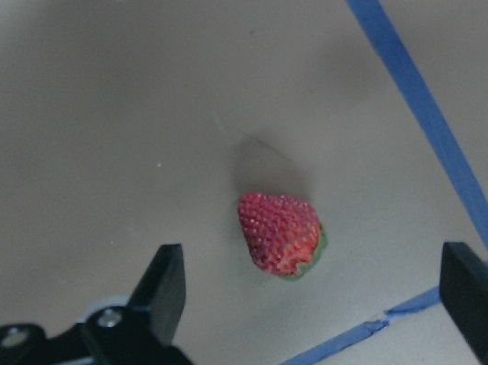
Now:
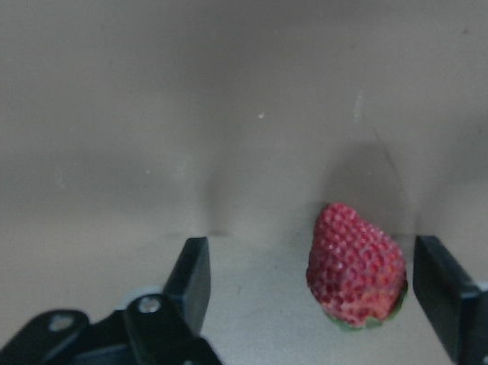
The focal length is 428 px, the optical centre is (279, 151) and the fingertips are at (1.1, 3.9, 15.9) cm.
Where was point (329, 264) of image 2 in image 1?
[253, 243]
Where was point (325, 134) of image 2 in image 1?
[209, 151]
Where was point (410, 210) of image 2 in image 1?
[304, 170]
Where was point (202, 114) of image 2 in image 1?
[119, 184]
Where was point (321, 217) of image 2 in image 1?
[239, 211]
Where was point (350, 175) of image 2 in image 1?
[245, 169]
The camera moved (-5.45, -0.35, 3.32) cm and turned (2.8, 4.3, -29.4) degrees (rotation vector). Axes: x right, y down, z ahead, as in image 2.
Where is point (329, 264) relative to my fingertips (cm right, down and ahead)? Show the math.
Same point in image 1: (253, 243)
Lens distortion: small
Corrected for the turn = (253, 243) rotated by (-2.8, -4.3, 29.4) degrees = (173, 232)
Parallax in x = 173 - 329 = -156 px
Pixels from centre = 173 - 279 = -106 px
Depth = (focal length * move right - pixels from centre * move ahead) / parallax = (428 * (-5.45) - (-106) * 3.32) / (-156) = (-2332.6 - (-351.92)) / (-156) = -1980.68 / (-156) = 12.7 cm
Right of the camera = (x - centre x) * depth / focal length = (329 - 279) * 12.7 / 428 = 1.5 cm
Down from the camera = (y - centre y) * depth / focal length = (264 - 151) * 12.7 / 428 = 3.4 cm
Offset = (right, down, depth) - fingertips = (1.5, 3.4, 12.7) - (1.1, 3.9, 15.9) = (0.4, -0.5, -3.2) cm
Between the fingers? maybe
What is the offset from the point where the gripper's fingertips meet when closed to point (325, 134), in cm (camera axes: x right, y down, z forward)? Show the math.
Same point in image 1: (209, 151)
Lens distortion: small
Corrected for the turn = (209, 151) rotated by (-2.8, -4.3, 29.4) degrees = (181, 128)
Parallax in x = 181 - 325 = -144 px
Pixels from centre = 181 - 279 = -98 px
Depth = (focal length * move right - pixels from centre * move ahead) / parallax = (428 * (-5.45) - (-98) * 3.32) / (-144) = (-2332.6 - (-325.36)) / (-144) = -2007.24 / (-144) = 13.9 cm
Right of the camera = (x - centre x) * depth / focal length = (325 - 279) * 13.9 / 428 = 1.5 cm
Down from the camera = (y - centre y) * depth / focal length = (134 - 151) * 13.9 / 428 = -0.6 cm
Offset = (right, down, depth) - fingertips = (1.5, -0.6, 13.9) - (1.1, 3.9, 15.9) = (0.4, -4.5, -2.0) cm
Between the fingers? no
